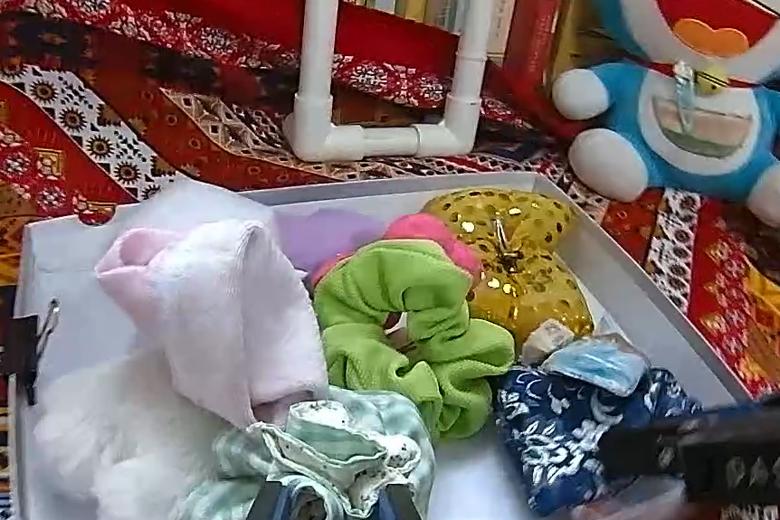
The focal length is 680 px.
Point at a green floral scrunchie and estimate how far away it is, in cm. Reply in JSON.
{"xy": [450, 359], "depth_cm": 25.7}
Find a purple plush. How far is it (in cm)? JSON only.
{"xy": [329, 232], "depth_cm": 32.9}
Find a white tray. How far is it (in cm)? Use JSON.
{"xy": [475, 486], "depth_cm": 25.6}
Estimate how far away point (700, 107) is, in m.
0.402
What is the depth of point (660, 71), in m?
0.414
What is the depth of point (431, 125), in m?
0.450
